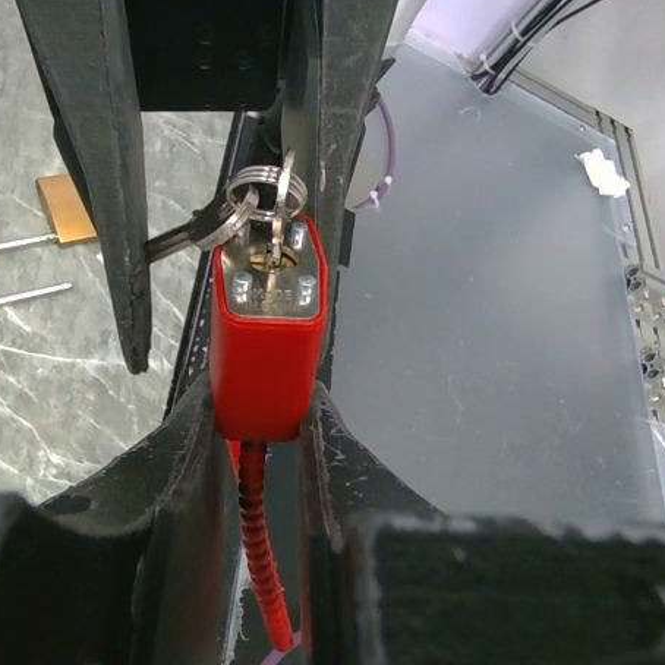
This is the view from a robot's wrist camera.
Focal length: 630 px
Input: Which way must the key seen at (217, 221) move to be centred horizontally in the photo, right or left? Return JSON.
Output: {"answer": "right"}
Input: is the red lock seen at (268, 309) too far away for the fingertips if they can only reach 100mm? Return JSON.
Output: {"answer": false}
